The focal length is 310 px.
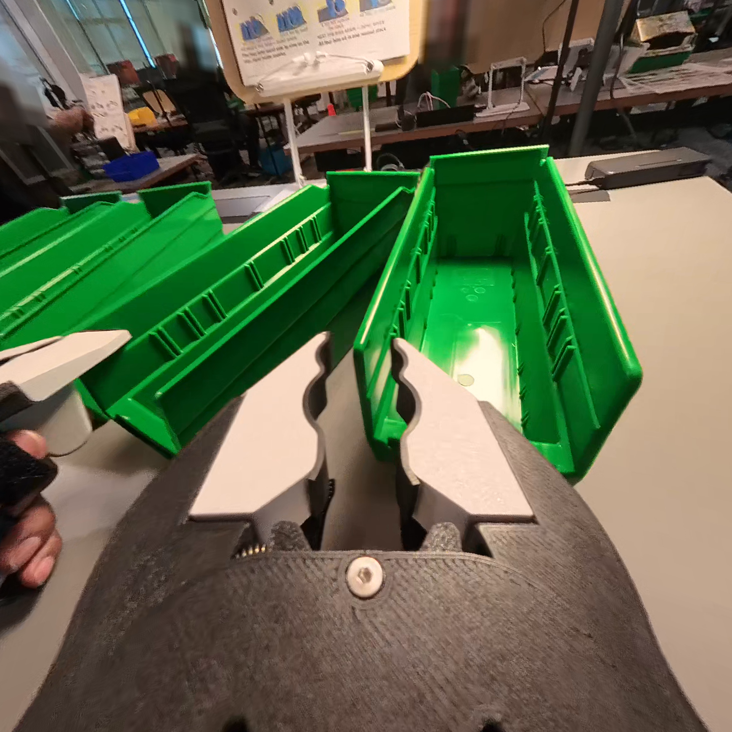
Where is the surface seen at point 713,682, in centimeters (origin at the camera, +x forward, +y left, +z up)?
(12.2, -13.8, -12.5)

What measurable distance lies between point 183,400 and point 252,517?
11.1 cm

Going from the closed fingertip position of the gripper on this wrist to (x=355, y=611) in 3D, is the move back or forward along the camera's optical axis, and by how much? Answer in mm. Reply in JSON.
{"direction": "back", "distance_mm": 106}

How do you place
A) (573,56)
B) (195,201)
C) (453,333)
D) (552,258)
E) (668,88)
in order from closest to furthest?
1. (552,258)
2. (453,333)
3. (195,201)
4. (668,88)
5. (573,56)

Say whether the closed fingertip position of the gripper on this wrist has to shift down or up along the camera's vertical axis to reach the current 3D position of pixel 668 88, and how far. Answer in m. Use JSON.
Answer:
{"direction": "up", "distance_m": 1.052}

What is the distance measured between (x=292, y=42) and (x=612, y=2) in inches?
17.47

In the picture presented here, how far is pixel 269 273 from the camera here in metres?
0.290

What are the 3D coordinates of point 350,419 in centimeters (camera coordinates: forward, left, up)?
(23.2, 1.2, -4.1)

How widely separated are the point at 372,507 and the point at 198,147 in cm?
517.8

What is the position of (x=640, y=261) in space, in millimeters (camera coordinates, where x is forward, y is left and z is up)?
(307, -274, 104)

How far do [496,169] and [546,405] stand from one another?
0.243 m

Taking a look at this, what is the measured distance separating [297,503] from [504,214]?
34.3cm

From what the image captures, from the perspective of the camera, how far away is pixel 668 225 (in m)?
0.344

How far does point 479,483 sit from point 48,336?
0.295 meters

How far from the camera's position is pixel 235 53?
49.8 cm

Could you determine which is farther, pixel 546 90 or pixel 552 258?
pixel 546 90

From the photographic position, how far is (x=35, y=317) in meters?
0.208

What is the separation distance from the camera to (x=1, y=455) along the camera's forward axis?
141 millimetres

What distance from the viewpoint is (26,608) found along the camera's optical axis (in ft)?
0.579

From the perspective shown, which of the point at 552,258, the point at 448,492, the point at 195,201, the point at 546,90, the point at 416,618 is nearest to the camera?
the point at 416,618

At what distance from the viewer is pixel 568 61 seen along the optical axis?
4.555 ft

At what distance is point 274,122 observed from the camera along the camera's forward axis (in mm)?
4167

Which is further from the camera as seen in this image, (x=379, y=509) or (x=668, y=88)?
(x=668, y=88)

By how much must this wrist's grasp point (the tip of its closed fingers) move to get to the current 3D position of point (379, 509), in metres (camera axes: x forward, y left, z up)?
(0.032, -0.009, -0.101)

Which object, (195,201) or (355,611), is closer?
(355,611)

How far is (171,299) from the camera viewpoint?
0.723ft

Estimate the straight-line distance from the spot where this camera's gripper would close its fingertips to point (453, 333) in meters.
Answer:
0.146
